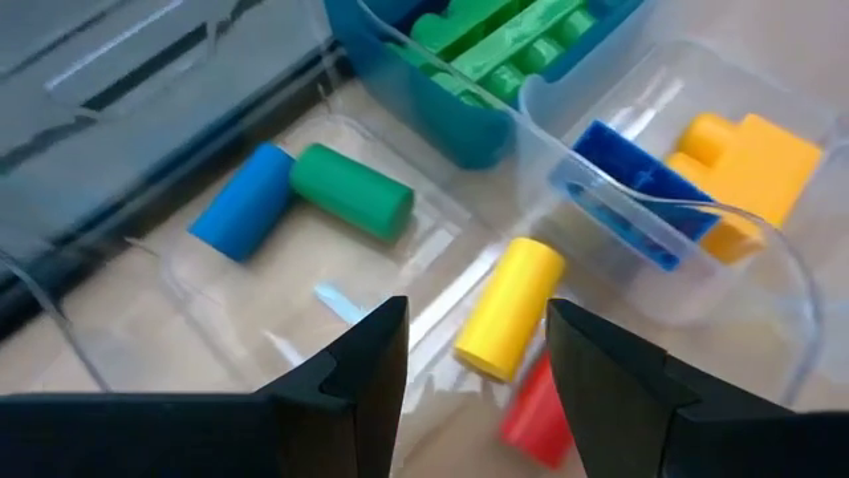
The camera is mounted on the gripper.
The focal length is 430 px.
Horizontal move in the image needed to bring the small blue block seen at [234, 225] to the small orange block seen at [750, 163]: right.
Which way the small orange block seen at [750, 163] moves to reach the green cylinder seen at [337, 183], left or right in the image: left.
